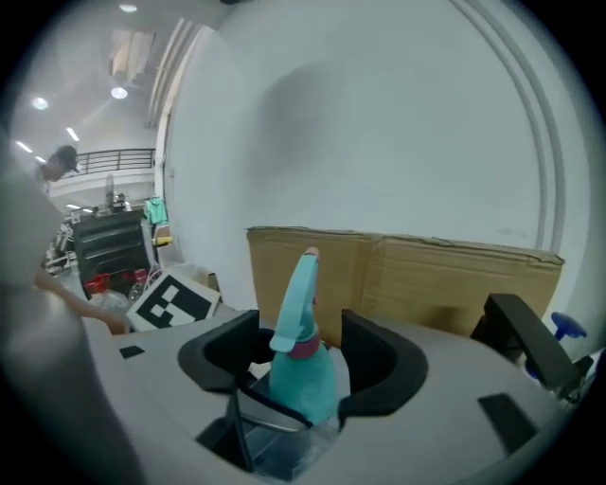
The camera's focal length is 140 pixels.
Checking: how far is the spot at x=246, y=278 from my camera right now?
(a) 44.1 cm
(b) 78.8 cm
a
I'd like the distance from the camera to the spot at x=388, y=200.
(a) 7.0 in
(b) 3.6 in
a
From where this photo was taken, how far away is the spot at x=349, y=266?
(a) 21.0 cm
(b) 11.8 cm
a
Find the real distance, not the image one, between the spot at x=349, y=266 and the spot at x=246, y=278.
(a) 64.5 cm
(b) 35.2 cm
b
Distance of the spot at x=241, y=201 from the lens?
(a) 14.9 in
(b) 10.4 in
a
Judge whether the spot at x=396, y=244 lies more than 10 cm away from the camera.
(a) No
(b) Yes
b
